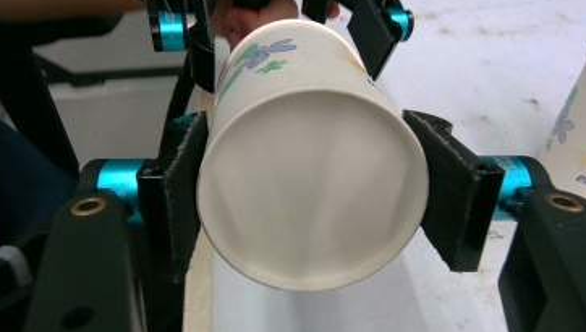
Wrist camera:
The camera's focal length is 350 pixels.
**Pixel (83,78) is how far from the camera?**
approx. 1.341 m

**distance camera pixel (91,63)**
approx. 1.414 m

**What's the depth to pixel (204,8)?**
approx. 0.135 m

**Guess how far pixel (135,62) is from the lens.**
approx. 1.415 m

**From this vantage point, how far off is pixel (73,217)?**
approx. 0.060 m

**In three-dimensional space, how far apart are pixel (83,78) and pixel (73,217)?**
approx. 1.548 m

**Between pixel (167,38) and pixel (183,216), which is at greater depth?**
pixel (167,38)

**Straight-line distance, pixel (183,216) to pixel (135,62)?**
approx. 1.541 m

